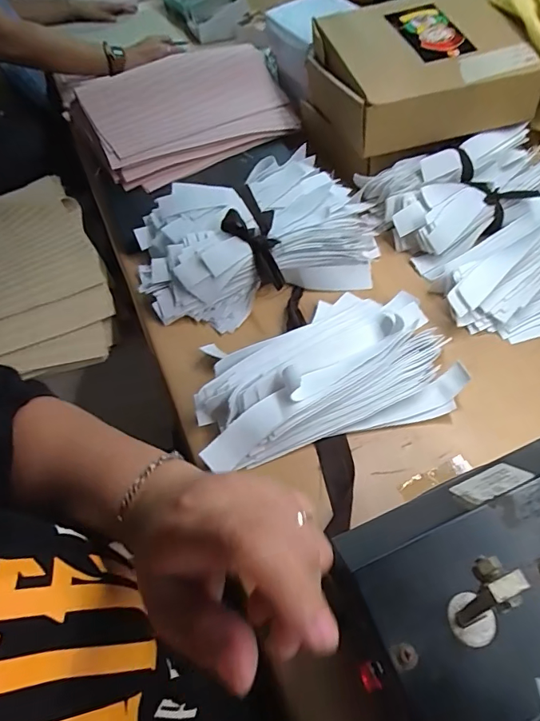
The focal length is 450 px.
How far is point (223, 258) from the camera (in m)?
0.540
